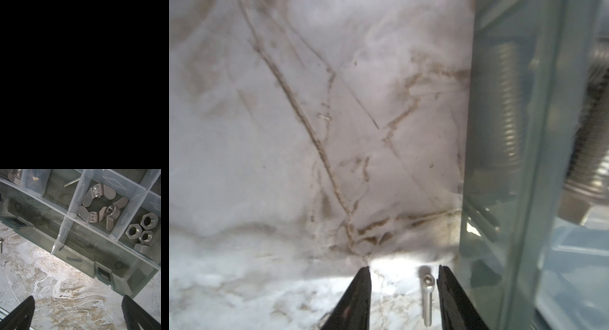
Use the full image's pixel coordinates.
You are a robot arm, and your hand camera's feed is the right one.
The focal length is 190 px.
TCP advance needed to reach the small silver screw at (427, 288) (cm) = 1
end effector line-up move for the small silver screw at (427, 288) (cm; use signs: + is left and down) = (-1, 2)
